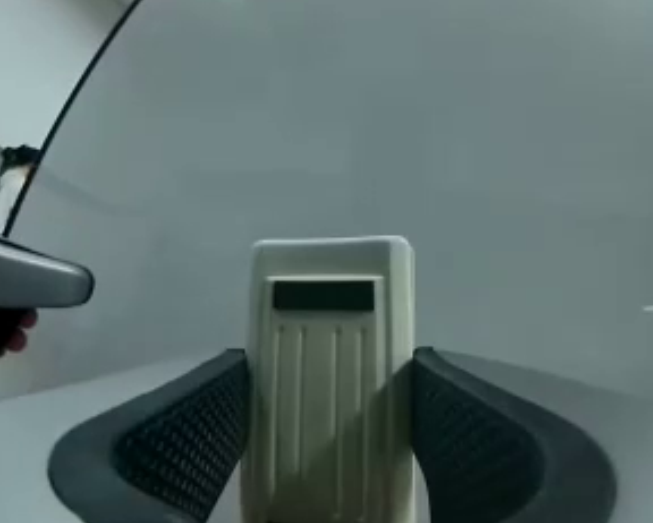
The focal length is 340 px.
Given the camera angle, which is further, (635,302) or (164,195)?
(164,195)

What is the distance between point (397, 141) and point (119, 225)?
29.7 cm

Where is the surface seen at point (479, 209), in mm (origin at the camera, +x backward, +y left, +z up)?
(-238, -114, 35)

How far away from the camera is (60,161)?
1.306 ft

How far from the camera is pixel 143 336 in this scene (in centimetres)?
29.8

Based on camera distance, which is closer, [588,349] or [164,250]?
[588,349]

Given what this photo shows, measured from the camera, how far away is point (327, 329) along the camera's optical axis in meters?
0.106

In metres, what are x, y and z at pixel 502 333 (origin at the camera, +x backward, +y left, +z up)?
(-0.220, -0.117, -0.053)

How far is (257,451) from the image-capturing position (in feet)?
0.355

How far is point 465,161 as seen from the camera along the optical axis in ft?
0.812

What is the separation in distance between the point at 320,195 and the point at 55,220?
1.154ft

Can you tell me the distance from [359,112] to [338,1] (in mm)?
173

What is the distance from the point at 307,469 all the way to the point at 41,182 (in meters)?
0.522

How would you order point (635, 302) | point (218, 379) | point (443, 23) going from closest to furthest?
1. point (218, 379)
2. point (635, 302)
3. point (443, 23)

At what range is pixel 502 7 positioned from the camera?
262 millimetres

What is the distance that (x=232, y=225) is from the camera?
0.968ft

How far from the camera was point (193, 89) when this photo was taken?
1.150ft

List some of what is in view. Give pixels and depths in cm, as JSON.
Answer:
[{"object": "cream eraser", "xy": [332, 361], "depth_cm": 10.5}]
